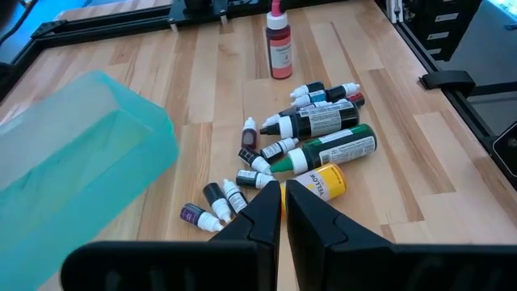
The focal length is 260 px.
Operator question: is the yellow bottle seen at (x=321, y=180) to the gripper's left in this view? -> nope
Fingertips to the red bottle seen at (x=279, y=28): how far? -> 30.5 centimetres
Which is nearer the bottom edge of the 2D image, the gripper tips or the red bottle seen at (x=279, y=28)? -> the gripper tips
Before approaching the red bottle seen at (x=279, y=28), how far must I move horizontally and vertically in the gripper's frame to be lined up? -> right by 1.4 centimetres; up by 8.7 centimetres
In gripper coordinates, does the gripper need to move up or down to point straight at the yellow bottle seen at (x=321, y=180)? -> down
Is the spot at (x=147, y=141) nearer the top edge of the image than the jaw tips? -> yep
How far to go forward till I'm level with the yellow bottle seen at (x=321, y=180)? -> 13.6 centimetres
